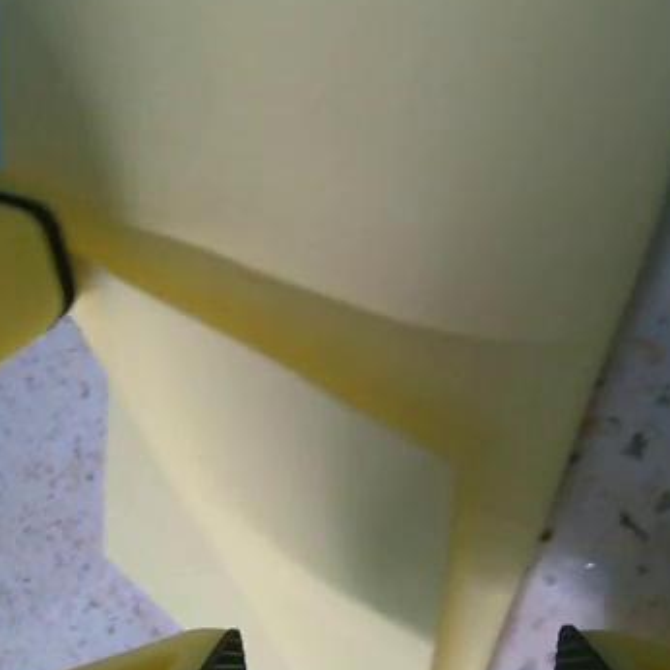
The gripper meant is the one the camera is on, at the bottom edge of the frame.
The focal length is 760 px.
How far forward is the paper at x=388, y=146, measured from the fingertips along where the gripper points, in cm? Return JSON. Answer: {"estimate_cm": 2.9}
